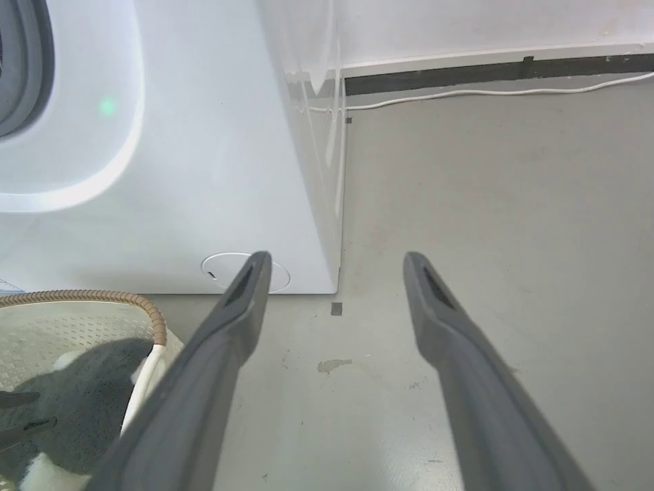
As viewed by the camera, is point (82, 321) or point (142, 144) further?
point (82, 321)

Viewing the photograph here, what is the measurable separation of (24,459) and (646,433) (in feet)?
2.22

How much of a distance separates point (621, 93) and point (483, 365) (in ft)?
2.90

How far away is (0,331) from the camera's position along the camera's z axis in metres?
0.41

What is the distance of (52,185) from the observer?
1.102 ft

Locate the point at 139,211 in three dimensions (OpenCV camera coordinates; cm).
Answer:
(-19.0, -3.5, 33.5)

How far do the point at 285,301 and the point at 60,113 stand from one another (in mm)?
349

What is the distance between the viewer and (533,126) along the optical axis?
25.26 inches

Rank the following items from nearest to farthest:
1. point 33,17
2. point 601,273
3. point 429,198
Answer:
point 33,17, point 601,273, point 429,198

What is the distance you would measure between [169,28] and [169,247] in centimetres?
25.7

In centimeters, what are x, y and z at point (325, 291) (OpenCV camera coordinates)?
(-0.2, 6.4, 46.7)

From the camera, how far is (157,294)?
53.5 cm

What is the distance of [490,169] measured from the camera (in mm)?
600

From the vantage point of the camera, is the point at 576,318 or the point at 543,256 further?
the point at 543,256

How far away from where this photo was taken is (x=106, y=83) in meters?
0.24

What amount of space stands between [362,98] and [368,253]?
0.44 metres

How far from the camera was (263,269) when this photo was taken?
10.1 centimetres

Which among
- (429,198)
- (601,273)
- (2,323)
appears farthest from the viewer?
(429,198)

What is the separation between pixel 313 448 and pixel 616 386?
1.223 ft

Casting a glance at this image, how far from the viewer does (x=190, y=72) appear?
0.21 m

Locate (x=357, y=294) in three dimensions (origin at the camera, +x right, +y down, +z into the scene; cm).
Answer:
(4.6, 7.4, 50.3)

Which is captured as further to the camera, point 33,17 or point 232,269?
point 232,269

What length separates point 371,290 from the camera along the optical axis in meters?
0.50
